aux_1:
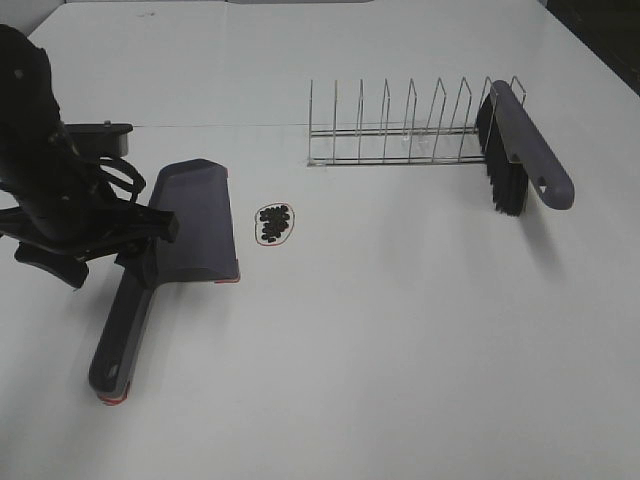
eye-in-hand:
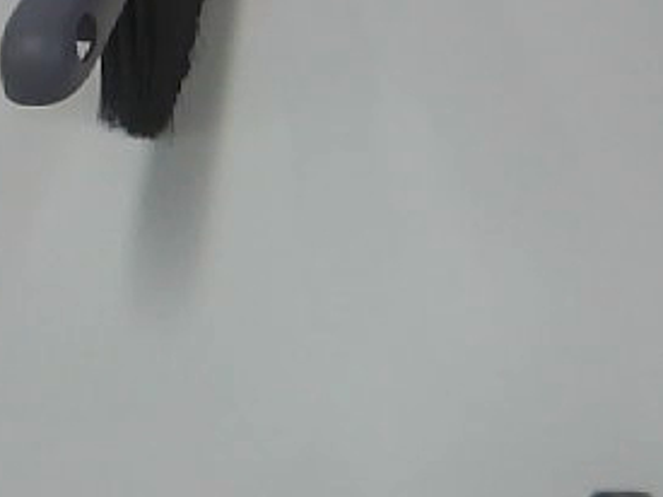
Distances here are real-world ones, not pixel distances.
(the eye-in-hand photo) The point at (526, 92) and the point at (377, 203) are 11.1 centimetres apart.
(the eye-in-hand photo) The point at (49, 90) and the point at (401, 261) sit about 18.5 centimetres from each other.
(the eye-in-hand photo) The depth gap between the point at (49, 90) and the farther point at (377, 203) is 15.7 centimetres.
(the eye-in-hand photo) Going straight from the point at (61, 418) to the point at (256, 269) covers 10.7 centimetres.
